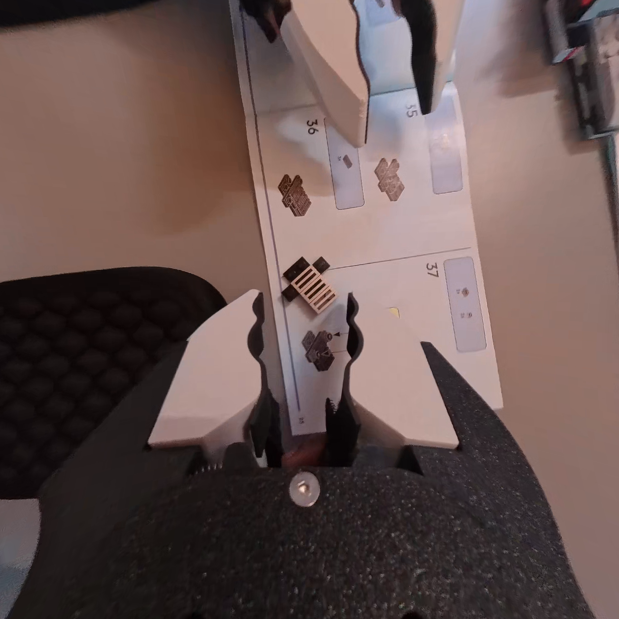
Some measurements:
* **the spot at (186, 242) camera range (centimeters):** 16.2
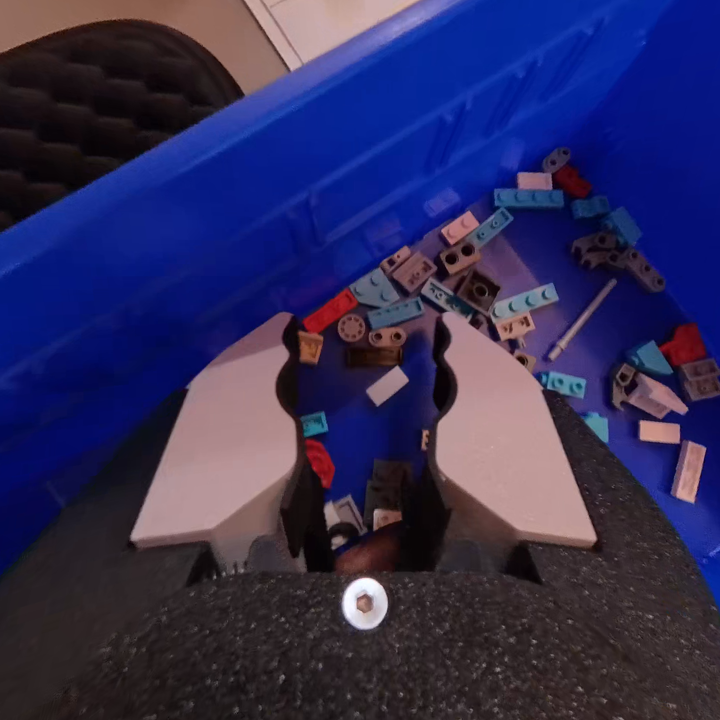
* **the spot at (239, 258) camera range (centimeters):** 9.4
